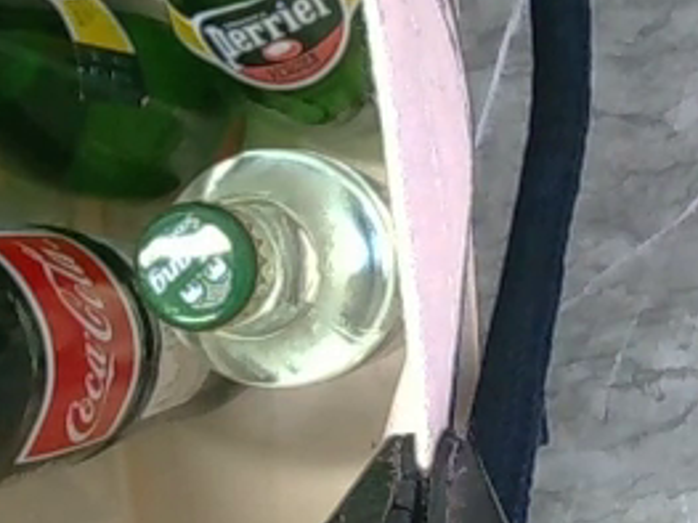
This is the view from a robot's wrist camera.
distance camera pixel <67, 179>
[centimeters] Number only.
31.1
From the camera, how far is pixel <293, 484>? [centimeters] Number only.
38.1
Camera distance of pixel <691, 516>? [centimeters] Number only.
36.1
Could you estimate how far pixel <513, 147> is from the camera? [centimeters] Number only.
37.5
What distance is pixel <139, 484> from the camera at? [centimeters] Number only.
37.6
